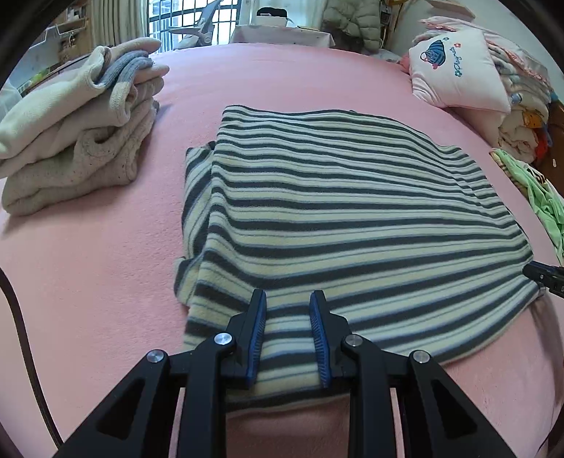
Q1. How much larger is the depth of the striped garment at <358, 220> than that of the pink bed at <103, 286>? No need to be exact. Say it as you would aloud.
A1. Five centimetres

